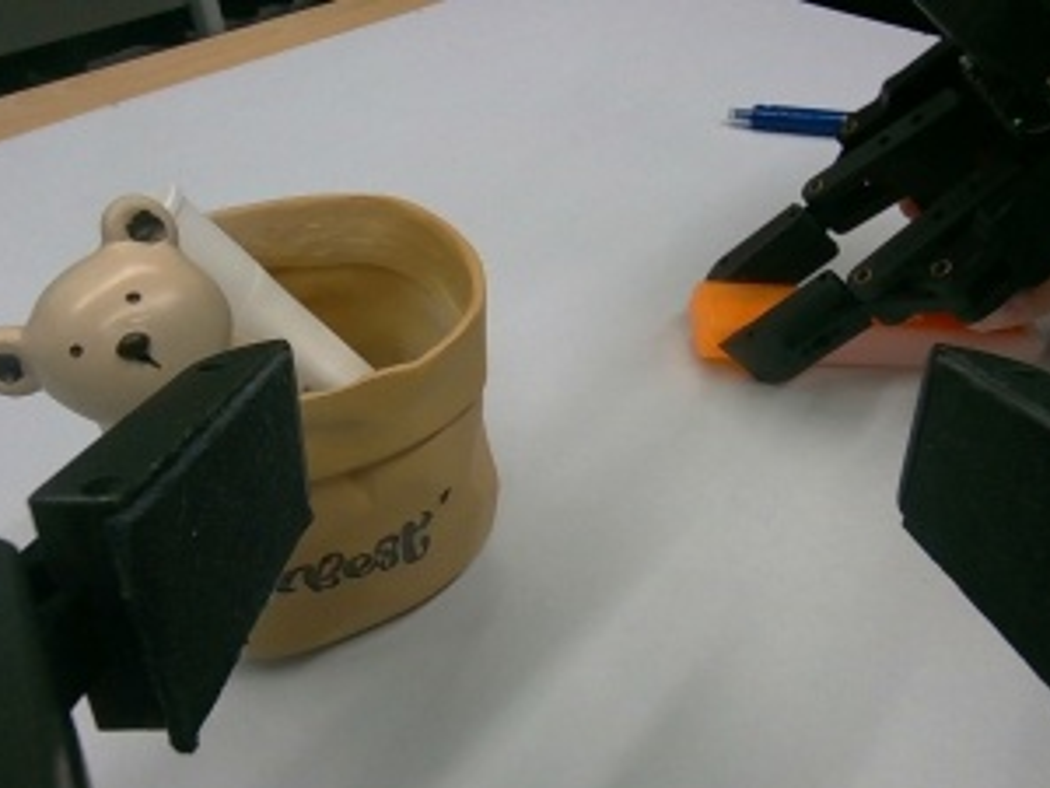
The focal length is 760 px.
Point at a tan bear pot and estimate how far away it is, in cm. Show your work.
Location: (372, 260)
Opposite edges: (345, 197), (379, 620)
Size in the image = sqrt((379 - 345)^2 + (620 - 197)^2) = 424 px
Actual size ≈ 9.6 cm
Distance from the camera = focal length * actual size / size in the image = 760 * 9.6 / 424 = 17.2 cm
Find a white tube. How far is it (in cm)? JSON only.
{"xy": [267, 313], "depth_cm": 15.0}
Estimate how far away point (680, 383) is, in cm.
24.7
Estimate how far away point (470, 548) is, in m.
0.184
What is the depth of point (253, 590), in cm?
8.2
